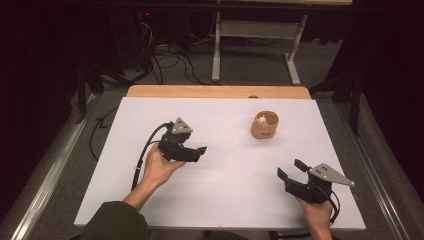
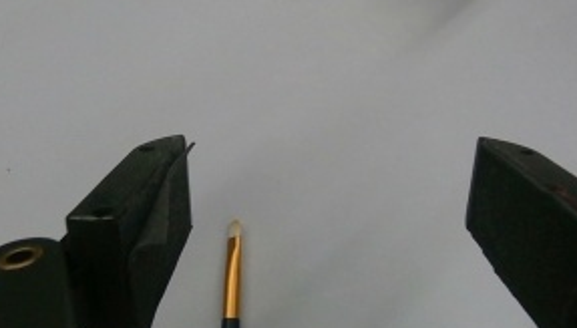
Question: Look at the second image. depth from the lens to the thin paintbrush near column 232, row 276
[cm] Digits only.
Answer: 19.0

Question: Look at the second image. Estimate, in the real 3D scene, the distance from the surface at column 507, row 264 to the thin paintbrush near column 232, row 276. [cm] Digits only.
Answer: 12.7

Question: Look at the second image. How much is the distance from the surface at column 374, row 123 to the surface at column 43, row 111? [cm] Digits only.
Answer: 18.2

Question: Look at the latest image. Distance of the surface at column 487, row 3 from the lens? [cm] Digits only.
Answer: 28.1

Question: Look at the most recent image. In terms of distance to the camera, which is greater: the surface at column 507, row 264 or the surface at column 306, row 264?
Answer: surface at column 306, row 264

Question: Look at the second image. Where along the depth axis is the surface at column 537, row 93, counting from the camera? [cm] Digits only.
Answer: 24.5

